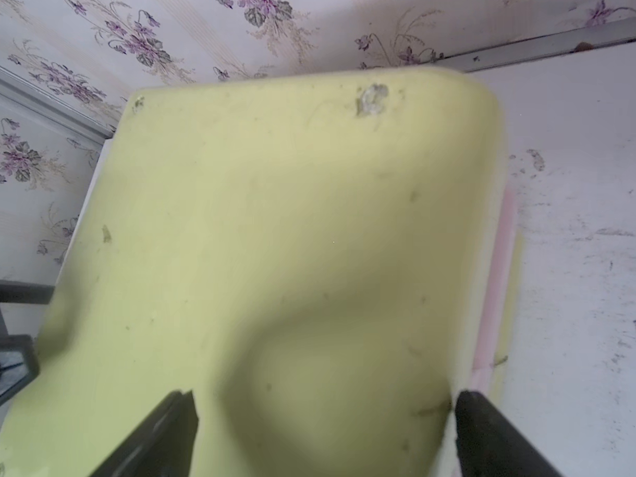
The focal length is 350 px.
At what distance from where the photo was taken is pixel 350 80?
4.47 inches

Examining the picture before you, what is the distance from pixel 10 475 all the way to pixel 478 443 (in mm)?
216

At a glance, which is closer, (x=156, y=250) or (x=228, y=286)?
(x=228, y=286)

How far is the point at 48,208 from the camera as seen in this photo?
674 mm

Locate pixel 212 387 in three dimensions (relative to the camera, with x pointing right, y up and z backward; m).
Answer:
(-0.034, -0.045, -0.118)

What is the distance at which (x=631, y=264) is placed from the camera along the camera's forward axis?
249 mm

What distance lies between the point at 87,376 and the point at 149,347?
0.04 metres

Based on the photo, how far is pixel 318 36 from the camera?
0.39 metres

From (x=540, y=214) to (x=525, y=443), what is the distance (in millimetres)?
258

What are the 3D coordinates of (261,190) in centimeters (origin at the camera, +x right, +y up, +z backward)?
(-2.0, 1.6, -12.3)

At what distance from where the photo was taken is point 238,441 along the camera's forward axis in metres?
0.11

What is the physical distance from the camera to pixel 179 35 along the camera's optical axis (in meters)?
0.43

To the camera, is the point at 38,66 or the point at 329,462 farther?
the point at 38,66

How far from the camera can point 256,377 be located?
0.364 ft

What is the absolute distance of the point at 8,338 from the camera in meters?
0.16

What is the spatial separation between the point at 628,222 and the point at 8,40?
0.77 meters

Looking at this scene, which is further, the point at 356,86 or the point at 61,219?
the point at 61,219
